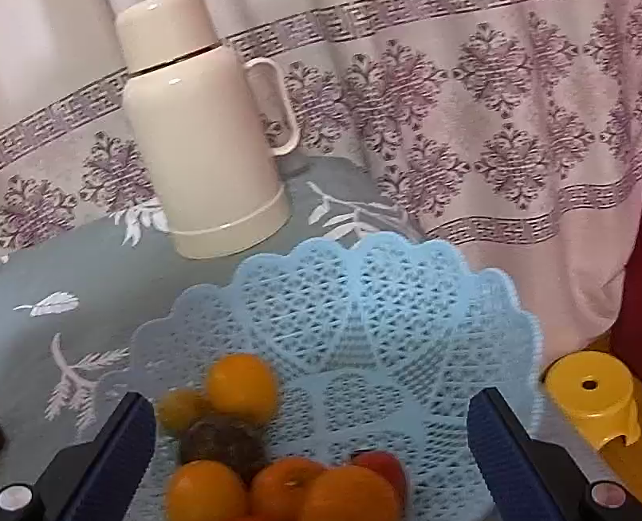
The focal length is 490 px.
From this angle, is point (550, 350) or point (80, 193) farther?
point (550, 350)

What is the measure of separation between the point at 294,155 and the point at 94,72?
0.301 metres

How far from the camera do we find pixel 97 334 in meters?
0.375

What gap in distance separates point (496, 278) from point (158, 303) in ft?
0.941

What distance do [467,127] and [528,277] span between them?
0.309 metres

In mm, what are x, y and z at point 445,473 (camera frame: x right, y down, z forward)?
(53, 90, 190)

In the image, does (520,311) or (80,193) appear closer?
(520,311)

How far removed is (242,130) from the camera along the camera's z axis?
42.6cm

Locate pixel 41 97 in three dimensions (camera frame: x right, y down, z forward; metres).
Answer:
(-0.395, -0.232, 0.586)

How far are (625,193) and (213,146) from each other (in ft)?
2.671

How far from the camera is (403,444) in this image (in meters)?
0.220

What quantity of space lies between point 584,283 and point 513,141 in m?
0.383

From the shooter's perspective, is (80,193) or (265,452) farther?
(80,193)

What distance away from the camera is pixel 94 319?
0.398m

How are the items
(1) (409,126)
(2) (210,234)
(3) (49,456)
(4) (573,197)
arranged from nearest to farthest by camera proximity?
(3) (49,456), (2) (210,234), (1) (409,126), (4) (573,197)

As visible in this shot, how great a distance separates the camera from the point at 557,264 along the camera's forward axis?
0.855m

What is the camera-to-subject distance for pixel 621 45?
0.715 meters

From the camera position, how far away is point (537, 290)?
2.871 ft

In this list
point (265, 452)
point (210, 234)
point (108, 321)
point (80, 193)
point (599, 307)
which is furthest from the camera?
point (599, 307)

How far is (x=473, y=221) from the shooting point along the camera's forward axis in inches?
32.37

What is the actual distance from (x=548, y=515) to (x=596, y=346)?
1.160 metres

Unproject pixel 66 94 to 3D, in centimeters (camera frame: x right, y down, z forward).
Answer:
(-35.3, -23.3, 59.1)

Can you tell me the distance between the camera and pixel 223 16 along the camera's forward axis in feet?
1.936
